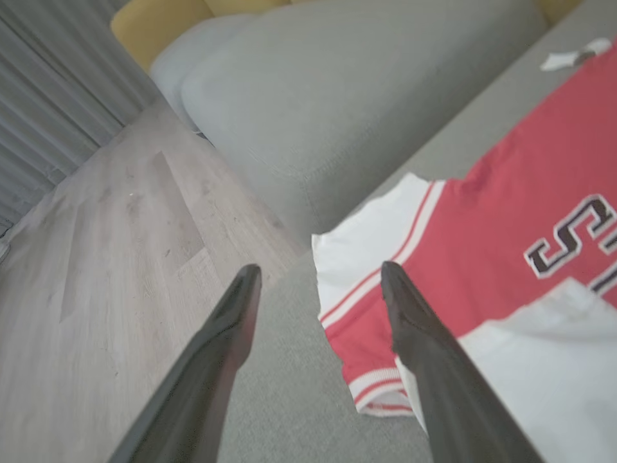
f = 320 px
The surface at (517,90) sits 31.8 centimetres from the camera.
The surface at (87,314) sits 123.8 centimetres from the camera.
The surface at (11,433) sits 102.1 centimetres from the camera.
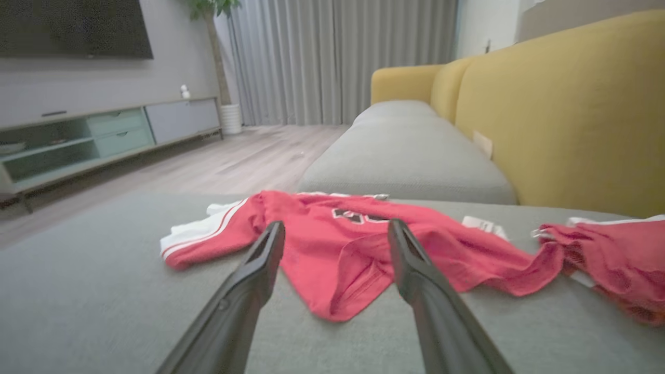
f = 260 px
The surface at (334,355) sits 19.3 centimetres from the camera.
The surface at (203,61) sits 308.3 centimetres from the camera.
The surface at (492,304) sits 22.3 centimetres from the camera.
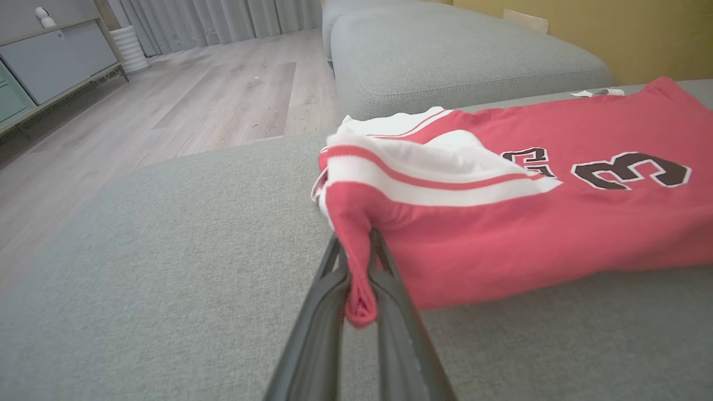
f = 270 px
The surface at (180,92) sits 181.3 centimetres from the camera.
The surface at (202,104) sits 158.0 centimetres from the camera.
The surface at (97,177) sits 109.0 centimetres from the camera.
